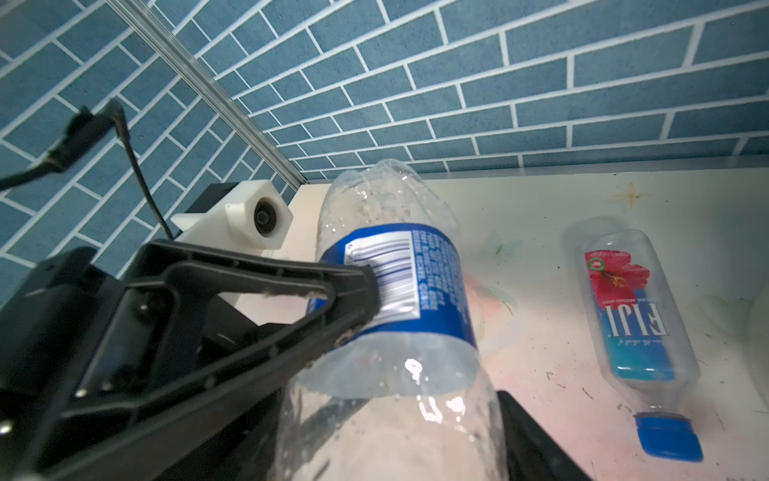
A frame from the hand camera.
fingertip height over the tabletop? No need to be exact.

approximately 22cm

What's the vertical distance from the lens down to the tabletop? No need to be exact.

approximately 32cm

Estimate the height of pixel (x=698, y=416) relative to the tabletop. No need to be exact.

approximately 0cm

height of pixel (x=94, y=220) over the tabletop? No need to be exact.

approximately 24cm

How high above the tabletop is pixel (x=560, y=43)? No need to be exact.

approximately 14cm

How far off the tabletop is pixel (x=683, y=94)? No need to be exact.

approximately 6cm

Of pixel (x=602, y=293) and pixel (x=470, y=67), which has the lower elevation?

pixel (x=602, y=293)

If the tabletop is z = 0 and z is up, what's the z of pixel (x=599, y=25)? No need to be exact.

approximately 15cm

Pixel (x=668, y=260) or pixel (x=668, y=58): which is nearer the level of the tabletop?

pixel (x=668, y=260)

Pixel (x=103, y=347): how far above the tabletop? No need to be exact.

approximately 29cm

